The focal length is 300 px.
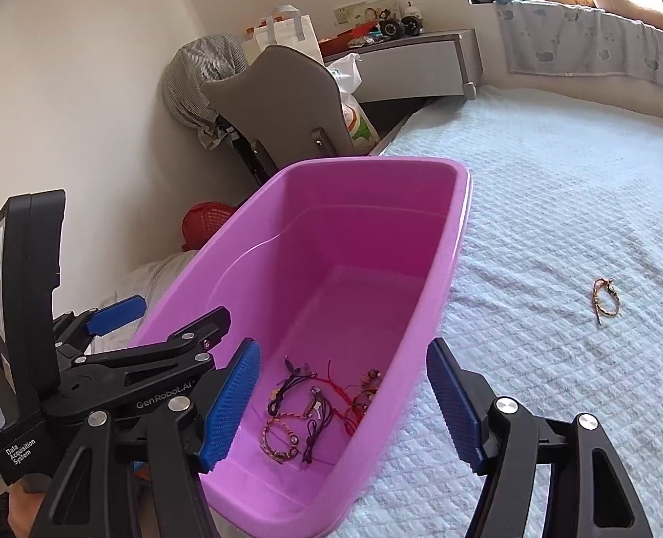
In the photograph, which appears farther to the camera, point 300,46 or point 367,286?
point 300,46

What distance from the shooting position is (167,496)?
0.043 meters

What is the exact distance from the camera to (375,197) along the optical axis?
365 mm

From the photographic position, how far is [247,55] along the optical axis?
763 mm

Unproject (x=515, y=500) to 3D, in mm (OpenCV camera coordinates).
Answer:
(39, 49, 40)

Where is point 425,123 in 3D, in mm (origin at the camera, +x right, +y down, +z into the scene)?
(277, -440, 794)

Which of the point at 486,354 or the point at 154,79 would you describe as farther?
the point at 154,79

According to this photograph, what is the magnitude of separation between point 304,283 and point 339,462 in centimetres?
33.1

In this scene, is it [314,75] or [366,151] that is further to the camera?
[366,151]

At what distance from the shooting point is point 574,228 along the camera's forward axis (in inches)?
14.86

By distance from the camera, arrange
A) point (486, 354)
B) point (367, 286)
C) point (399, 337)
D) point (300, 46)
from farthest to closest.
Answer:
point (300, 46)
point (367, 286)
point (399, 337)
point (486, 354)

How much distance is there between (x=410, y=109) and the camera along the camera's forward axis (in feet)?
3.091

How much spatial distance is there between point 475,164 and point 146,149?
1.136 meters

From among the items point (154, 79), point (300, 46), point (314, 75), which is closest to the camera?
point (314, 75)

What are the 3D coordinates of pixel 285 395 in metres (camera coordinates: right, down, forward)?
(-0.061, 0.164, 0.364)

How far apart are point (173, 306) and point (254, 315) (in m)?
0.119

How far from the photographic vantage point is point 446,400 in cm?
8.9

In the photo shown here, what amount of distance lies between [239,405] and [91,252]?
45.45 inches

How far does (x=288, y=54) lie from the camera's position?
0.553m

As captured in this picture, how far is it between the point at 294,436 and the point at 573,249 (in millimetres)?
486

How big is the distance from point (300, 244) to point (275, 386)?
0.201 metres

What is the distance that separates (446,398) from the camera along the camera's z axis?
0.089m

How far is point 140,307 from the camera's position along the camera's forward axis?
213 mm
